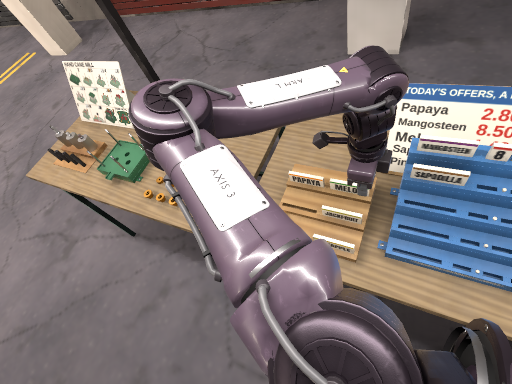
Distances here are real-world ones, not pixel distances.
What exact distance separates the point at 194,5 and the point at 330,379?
4.570 meters

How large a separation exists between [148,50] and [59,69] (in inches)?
59.85

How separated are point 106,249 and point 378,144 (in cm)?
209.0

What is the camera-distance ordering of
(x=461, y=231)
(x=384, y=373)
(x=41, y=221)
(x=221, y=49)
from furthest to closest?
1. (x=221, y=49)
2. (x=41, y=221)
3. (x=461, y=231)
4. (x=384, y=373)

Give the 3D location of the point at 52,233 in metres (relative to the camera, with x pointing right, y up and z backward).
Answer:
(-1.658, -0.338, -2.319)

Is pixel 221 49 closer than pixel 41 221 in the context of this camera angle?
No

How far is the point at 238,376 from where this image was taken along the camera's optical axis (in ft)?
4.642

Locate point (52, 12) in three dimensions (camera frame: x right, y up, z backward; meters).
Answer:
(-2.892, 2.551, -4.046)

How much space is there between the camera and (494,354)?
0.168 m

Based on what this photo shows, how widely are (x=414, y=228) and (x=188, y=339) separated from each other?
53.70 inches

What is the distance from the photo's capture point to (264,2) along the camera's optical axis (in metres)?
3.449

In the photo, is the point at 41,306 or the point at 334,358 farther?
the point at 41,306

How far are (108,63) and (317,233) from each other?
118.6 centimetres

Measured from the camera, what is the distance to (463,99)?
28.62 inches

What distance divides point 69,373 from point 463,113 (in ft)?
7.373

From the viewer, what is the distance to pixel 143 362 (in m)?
1.575

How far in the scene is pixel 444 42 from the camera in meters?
2.294

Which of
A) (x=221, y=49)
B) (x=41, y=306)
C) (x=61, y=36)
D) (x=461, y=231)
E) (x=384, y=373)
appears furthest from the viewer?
(x=61, y=36)

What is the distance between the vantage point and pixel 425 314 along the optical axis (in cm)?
134.6

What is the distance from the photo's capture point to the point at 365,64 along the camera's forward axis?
0.382m

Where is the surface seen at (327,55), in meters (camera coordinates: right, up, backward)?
(0.656, 1.252, -2.611)

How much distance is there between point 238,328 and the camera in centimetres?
22.3

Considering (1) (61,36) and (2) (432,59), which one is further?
(1) (61,36)
